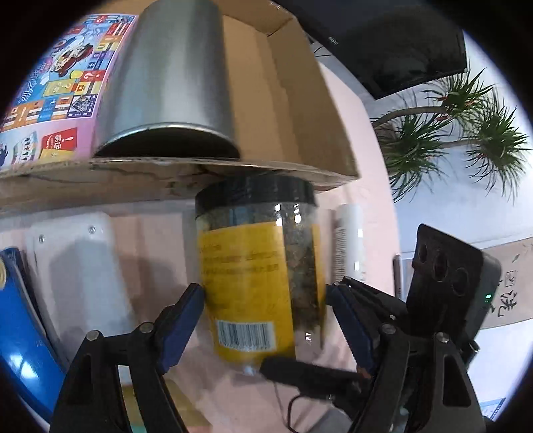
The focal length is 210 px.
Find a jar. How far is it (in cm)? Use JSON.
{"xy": [257, 266], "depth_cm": 9.8}
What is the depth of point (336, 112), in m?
0.226
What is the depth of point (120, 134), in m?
0.064
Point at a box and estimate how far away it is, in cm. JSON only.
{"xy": [300, 110], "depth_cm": 26.3}
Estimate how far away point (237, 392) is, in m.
0.155
